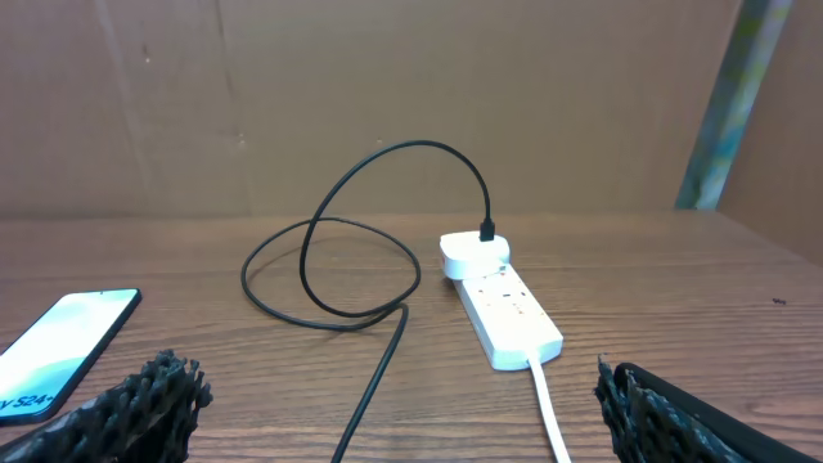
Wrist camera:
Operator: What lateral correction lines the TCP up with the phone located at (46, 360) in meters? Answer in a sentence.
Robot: The left-right offset of the phone located at (46, 360) with respect to the end effector is 0.296 metres to the left.
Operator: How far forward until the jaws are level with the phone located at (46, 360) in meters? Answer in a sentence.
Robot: Measured along the approach axis, the fingertips are short of the phone located at (46, 360) by 0.188 metres.
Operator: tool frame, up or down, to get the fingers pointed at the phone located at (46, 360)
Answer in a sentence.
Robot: For pointing at the phone located at (46, 360), the required vertical shift in the end effector's frame is down.
